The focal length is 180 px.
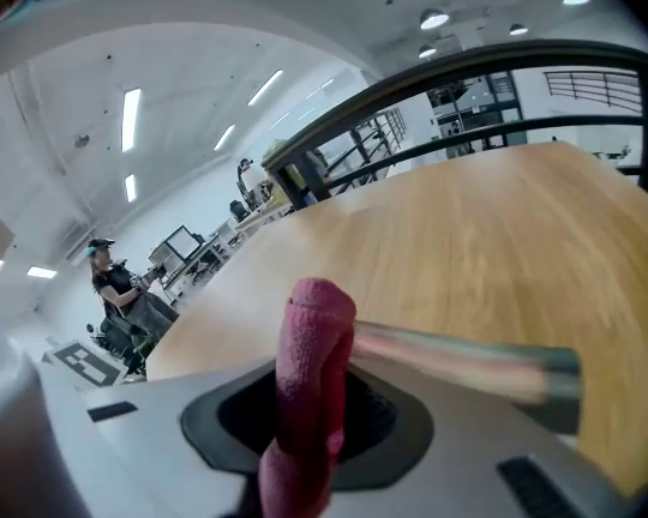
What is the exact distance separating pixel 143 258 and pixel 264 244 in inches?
209.80

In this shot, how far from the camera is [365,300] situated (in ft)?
0.698

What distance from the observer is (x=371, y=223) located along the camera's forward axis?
0.347m

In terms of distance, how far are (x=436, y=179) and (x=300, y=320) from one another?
0.435 meters

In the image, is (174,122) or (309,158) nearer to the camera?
(309,158)

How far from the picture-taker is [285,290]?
1.043 ft

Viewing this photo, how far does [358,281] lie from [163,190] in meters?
6.353

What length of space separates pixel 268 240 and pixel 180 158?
6.298 metres

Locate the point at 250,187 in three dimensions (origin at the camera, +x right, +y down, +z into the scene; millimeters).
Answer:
(-663, -656, 1508)

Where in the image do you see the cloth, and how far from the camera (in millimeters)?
(312, 374), 69 millimeters

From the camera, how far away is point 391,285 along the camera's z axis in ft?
0.686

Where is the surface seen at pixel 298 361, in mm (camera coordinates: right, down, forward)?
(-10, 43, 69)

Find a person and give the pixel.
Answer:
[118, 290]

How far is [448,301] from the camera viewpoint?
0.514ft

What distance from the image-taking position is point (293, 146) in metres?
0.646

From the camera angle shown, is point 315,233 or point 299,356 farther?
point 315,233

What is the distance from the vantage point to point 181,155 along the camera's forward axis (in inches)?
166.30

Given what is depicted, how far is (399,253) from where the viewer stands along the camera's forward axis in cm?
24.6

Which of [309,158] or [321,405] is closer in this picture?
[321,405]
